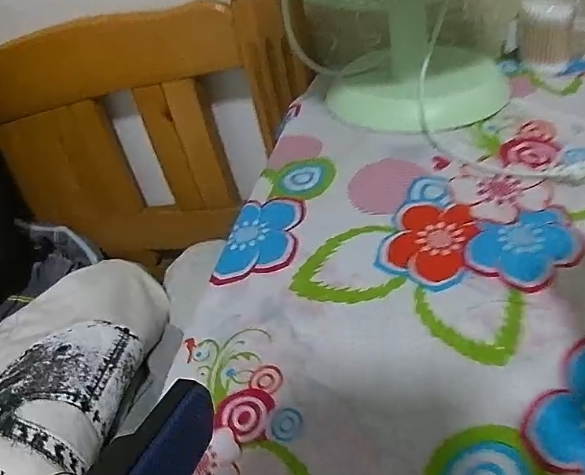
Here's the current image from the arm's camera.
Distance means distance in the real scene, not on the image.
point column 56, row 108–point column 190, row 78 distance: 229 millimeters
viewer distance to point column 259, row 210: 341 millimeters
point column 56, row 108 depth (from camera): 619 millimeters
